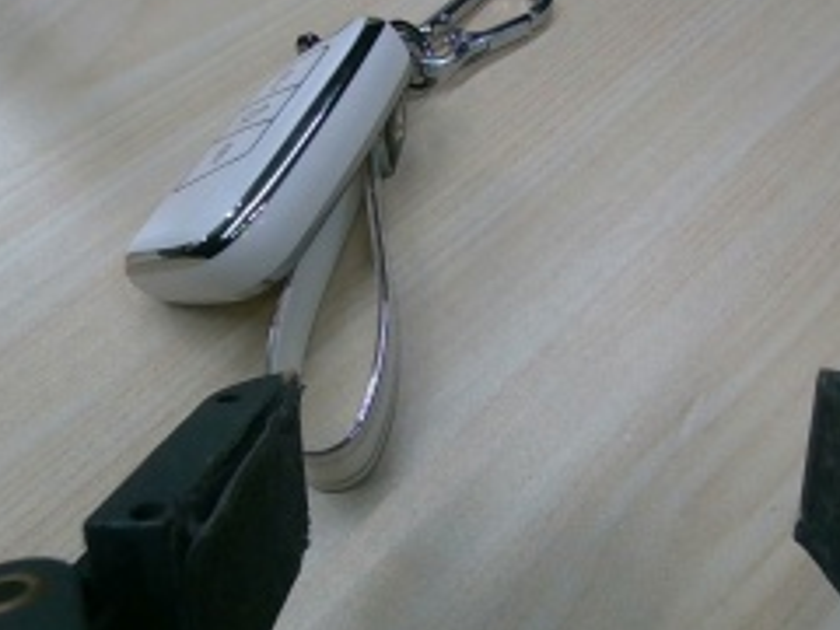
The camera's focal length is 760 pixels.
Coming at the fob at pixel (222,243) from the same side as the silver carabiner: is that the right or left in the camera image?
[A] left [B] right

[B] right

Suppose a pointer is wrongly resting on the fob instead of the silver carabiner. To fix it, should it slide left or right in the picture?
[A] left [B] right

[B] right

